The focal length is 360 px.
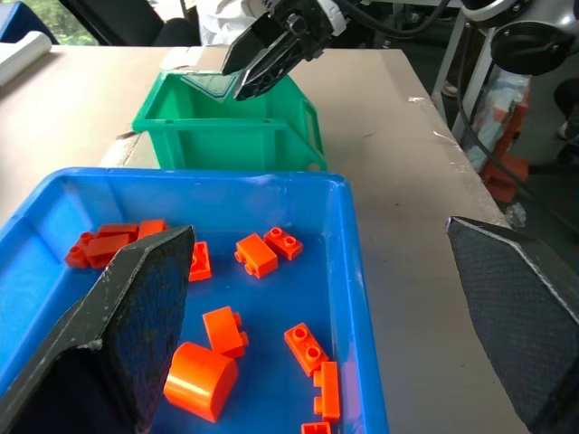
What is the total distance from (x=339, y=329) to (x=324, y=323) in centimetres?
2.0

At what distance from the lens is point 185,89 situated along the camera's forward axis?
36.5 centimetres

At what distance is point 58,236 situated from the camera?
26.1 centimetres

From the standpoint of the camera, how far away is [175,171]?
26.6 cm

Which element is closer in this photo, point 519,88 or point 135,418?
point 135,418

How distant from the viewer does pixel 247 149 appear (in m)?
0.306

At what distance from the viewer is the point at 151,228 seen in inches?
10.90

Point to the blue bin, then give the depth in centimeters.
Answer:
[363, 299], 19.2 centimeters

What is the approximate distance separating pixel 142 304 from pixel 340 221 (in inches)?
7.05

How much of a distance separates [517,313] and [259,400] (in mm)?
171

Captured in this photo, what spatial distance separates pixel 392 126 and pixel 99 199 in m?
0.331

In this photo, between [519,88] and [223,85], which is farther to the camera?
[519,88]

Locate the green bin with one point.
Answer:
(227,127)

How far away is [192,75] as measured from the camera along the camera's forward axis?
14.00 inches

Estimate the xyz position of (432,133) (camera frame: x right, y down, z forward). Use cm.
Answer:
(17.1, -10.4, 42.5)

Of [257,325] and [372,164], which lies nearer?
[257,325]

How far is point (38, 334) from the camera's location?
0.230 m

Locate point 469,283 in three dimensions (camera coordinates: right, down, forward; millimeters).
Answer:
(44, 15, 86)

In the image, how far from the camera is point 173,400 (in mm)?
192
